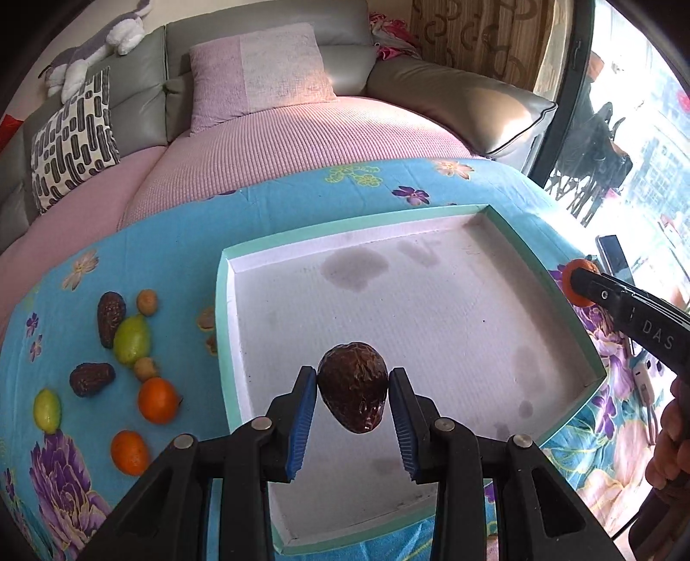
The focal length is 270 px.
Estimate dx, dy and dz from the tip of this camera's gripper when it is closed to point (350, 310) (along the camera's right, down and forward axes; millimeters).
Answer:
(1, -29, 84)

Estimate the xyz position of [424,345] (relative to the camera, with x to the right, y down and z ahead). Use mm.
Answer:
(58, 32, 198)

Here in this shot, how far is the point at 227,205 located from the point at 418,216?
0.768ft

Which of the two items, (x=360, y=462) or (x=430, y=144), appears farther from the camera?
(x=430, y=144)

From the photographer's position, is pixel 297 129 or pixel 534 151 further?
pixel 534 151

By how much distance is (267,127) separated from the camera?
0.439 m

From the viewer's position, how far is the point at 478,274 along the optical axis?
9.58 inches

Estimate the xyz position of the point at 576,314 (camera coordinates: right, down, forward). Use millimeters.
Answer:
(218, 10, 186)

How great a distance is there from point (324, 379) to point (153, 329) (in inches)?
7.56

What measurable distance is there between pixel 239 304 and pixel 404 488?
0.629 ft

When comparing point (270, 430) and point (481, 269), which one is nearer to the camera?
point (270, 430)

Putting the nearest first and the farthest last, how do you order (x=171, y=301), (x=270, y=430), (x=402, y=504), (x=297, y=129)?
(x=270, y=430) < (x=402, y=504) < (x=171, y=301) < (x=297, y=129)

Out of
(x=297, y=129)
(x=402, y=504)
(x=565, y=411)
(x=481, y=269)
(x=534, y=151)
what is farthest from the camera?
(x=534, y=151)

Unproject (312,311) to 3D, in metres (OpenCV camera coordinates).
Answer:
(-0.030, 0.006, 0.212)

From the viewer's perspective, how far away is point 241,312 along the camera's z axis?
0.687ft

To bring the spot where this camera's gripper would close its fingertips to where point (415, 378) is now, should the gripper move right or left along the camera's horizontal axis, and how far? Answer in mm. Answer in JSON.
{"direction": "right", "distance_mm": 48}

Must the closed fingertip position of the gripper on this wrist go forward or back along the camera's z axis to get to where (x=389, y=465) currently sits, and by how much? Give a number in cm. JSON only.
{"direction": "forward", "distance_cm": 1.9}

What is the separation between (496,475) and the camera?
6.1 cm

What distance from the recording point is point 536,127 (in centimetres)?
41.0

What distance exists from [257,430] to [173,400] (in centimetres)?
13.2

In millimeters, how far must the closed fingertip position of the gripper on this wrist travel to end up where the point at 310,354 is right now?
68

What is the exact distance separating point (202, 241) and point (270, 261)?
0.103 metres

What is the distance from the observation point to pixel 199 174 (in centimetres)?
35.6

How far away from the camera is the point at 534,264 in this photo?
0.227 metres

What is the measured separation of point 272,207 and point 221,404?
0.742 ft

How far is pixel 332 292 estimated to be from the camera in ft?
0.734

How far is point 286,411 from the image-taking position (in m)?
0.083
